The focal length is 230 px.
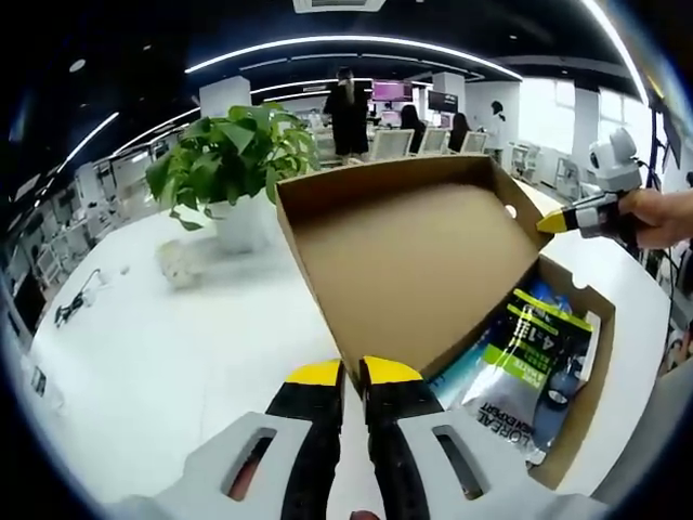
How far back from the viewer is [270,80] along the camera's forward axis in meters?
4.19

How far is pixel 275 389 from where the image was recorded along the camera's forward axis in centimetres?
21.4

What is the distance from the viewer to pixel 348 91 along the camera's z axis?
210.0cm

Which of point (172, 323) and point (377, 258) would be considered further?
point (172, 323)

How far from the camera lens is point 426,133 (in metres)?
2.25

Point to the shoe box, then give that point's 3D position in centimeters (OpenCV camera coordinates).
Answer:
(433,271), at (6.7, 1.1, 18.5)

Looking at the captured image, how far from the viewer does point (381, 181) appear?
208 millimetres

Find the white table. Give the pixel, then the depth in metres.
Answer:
(194, 356), 0.240 metres

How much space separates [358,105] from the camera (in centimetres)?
221.7

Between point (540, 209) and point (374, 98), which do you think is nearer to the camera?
point (540, 209)

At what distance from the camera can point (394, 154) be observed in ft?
6.65

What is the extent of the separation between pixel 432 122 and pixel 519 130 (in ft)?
9.05

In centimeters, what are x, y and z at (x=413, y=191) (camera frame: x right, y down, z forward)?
(6.2, -7.1, 23.0)

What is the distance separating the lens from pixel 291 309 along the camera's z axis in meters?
0.32

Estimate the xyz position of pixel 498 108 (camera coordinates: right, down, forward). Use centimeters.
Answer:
(226.5, -235.0, 249.8)

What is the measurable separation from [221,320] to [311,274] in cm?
23.2

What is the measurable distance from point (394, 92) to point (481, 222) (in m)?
3.45

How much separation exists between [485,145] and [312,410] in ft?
13.04
